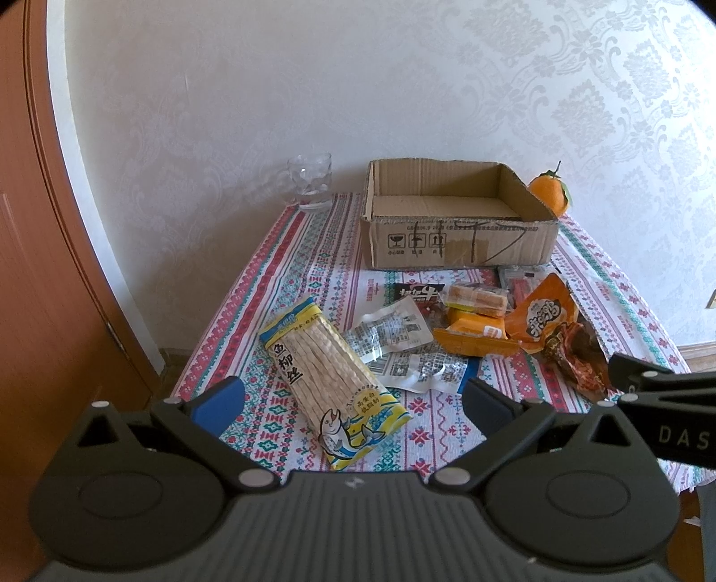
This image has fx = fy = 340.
### A card covers exactly one half of the image, right or left. Which half must it be if the part of the cardboard box at (505, 227) is hidden?
Right.

### Would the part of the cardboard box at (505, 227) survive a crop that discards the right half of the image?
No.

